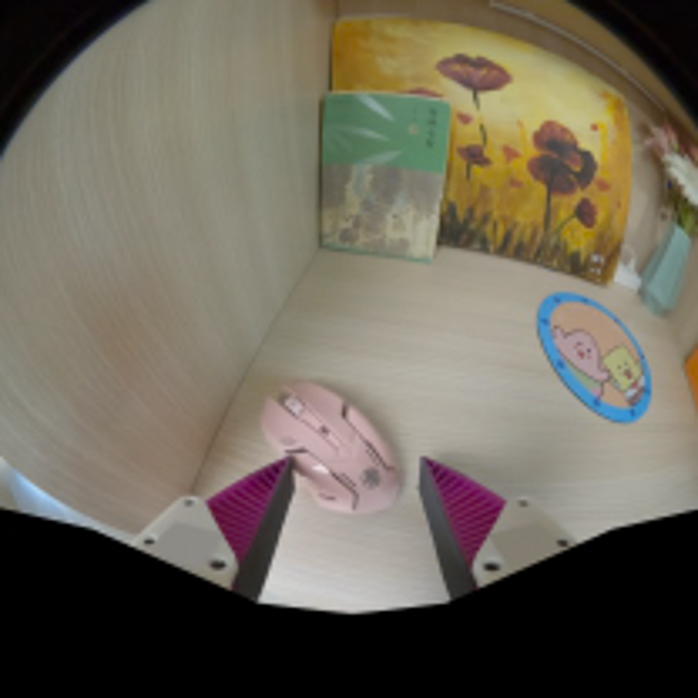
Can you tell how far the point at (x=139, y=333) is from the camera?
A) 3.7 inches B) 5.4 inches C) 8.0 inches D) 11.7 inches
B) 5.4 inches
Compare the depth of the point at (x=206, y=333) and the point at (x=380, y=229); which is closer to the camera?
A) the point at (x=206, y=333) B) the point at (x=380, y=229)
A) the point at (x=206, y=333)
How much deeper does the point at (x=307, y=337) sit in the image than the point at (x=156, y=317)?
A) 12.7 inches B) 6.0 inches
B) 6.0 inches
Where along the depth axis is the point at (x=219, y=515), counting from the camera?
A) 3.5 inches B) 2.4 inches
A) 3.5 inches
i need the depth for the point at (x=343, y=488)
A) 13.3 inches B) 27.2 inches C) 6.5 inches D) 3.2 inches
C) 6.5 inches
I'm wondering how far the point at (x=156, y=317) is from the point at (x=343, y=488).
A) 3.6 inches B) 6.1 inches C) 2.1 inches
B) 6.1 inches
